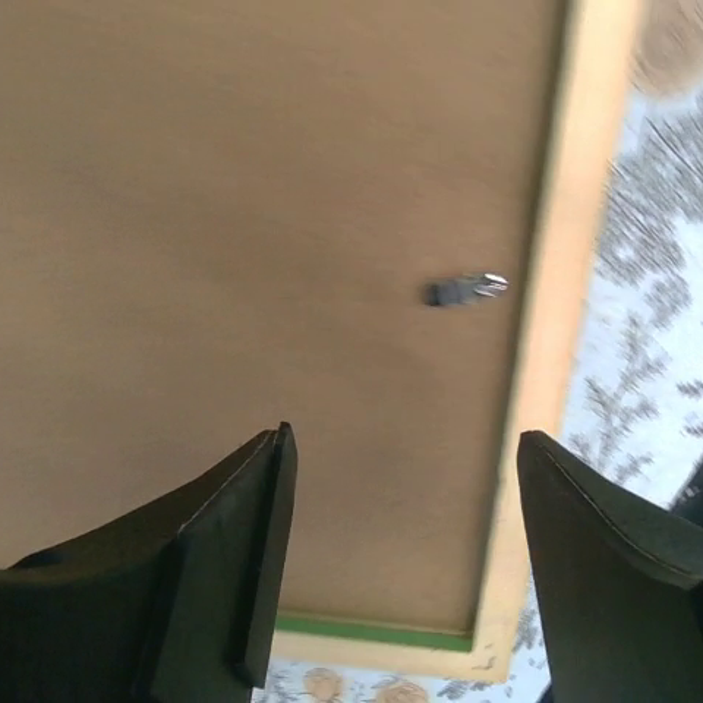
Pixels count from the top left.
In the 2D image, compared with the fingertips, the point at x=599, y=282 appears higher.
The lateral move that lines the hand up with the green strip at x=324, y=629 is 3.2 cm left.
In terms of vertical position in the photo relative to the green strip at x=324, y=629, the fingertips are further up.
